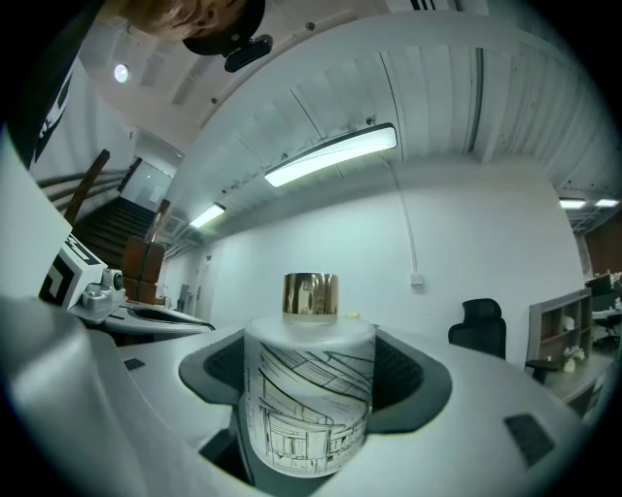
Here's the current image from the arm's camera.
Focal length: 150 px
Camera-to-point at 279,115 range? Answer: 3.5 feet.
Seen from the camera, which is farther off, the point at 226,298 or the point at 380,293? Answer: The point at 226,298.
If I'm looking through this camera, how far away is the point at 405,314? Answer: 3.0 feet.
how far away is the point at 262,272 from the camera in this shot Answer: 6.0 feet.
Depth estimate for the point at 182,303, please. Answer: 9.4 feet.
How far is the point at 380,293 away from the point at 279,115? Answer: 5.9 feet.
